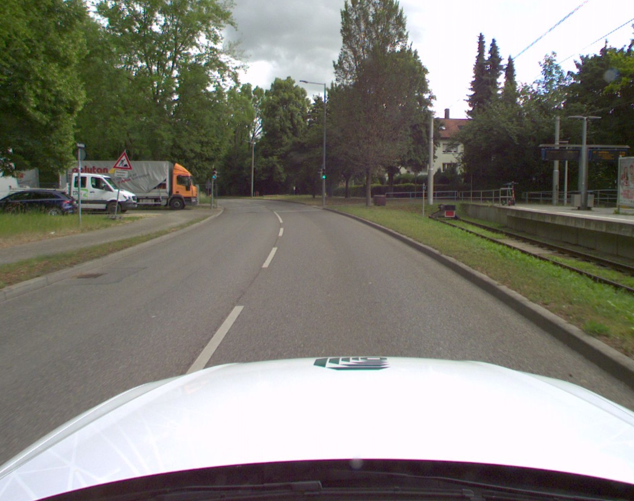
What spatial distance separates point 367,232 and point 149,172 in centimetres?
2236

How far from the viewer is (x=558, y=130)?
31358 mm

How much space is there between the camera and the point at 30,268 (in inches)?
329

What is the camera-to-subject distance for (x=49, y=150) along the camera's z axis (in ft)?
52.9

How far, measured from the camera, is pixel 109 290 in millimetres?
7491

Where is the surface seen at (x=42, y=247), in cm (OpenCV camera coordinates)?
(-677, -13, 1165)

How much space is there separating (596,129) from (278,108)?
52.0m

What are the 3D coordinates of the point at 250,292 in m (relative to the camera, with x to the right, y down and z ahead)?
(-0.99, 0.59, 7.03)

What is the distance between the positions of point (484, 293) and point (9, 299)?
6.91 meters

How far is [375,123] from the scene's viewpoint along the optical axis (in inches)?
1051

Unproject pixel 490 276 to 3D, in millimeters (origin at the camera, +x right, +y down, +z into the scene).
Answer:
(2652, 378, 6764)

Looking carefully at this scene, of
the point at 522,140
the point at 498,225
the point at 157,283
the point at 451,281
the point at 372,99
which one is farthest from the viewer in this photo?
the point at 522,140

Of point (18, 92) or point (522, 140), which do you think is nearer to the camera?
point (18, 92)

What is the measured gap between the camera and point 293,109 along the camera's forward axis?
73707 millimetres

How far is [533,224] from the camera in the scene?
64.1 feet

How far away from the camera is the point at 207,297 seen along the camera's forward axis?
6752 mm

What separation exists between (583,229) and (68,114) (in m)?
18.2

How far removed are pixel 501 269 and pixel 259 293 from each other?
3.84 meters

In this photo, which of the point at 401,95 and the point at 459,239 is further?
the point at 401,95

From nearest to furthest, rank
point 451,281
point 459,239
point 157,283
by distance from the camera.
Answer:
point 451,281
point 157,283
point 459,239

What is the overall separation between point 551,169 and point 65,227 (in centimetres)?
3615

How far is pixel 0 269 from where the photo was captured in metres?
8.30

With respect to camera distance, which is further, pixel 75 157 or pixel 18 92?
pixel 75 157
